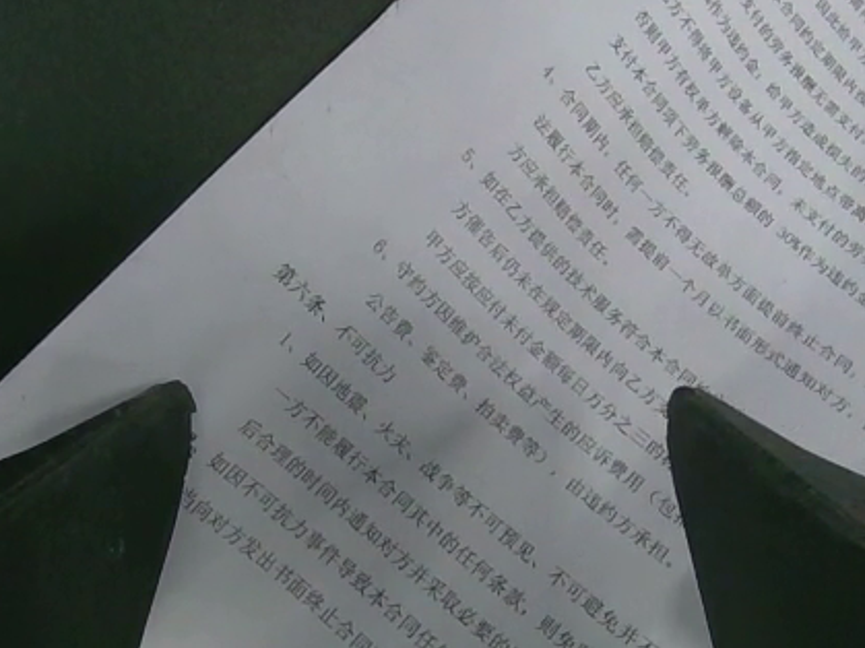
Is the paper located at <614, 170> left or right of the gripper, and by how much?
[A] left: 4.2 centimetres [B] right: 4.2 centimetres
B
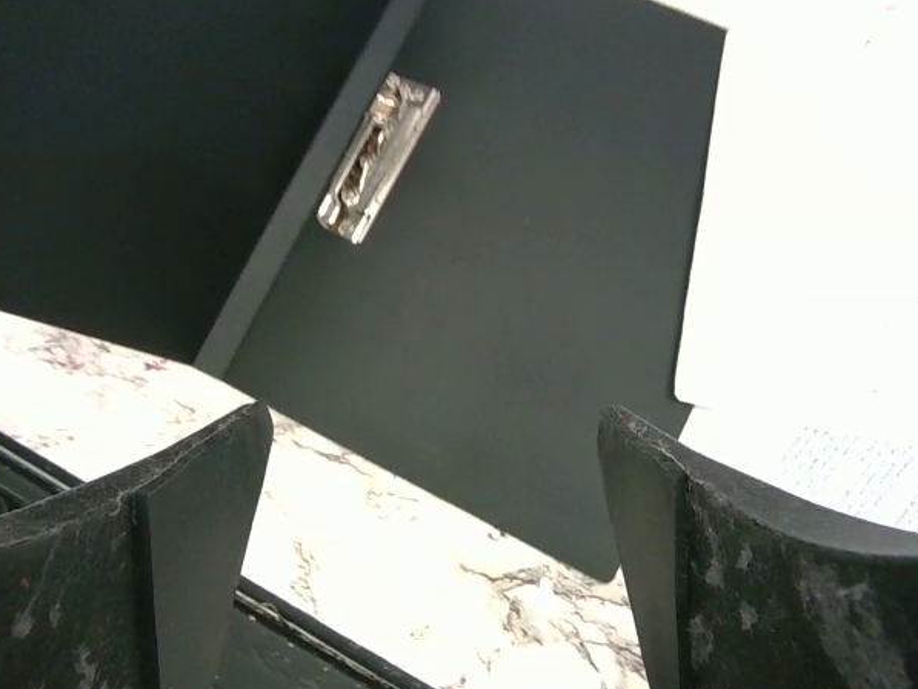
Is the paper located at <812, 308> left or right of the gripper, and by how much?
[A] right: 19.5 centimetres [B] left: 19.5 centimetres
A
